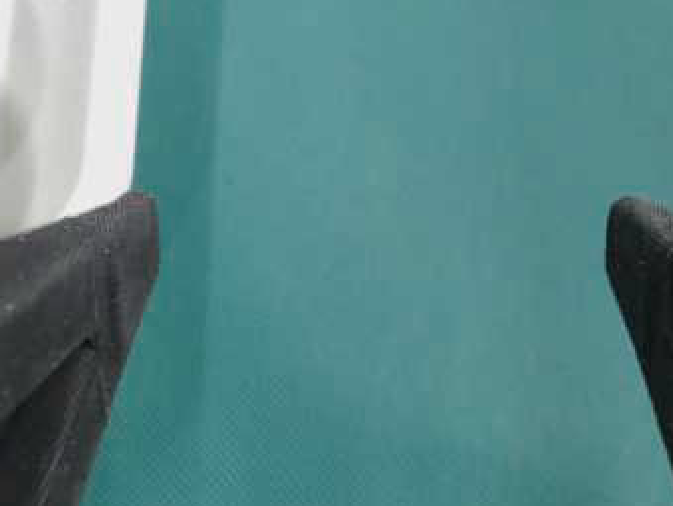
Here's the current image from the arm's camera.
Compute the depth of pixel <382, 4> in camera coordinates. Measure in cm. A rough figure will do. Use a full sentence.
In this image, the depth of pixel <382, 4> is roughly 32 cm.
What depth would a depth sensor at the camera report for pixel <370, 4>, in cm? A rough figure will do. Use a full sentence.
Pixel <370, 4> has a depth from the camera of 32 cm.
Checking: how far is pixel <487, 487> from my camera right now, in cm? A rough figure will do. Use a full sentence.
The estimated depth of pixel <487, 487> from the camera is 27 cm.
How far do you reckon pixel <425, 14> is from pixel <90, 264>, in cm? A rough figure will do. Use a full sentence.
Going straight from pixel <425, 14> to pixel <90, 264> covers 19 cm.
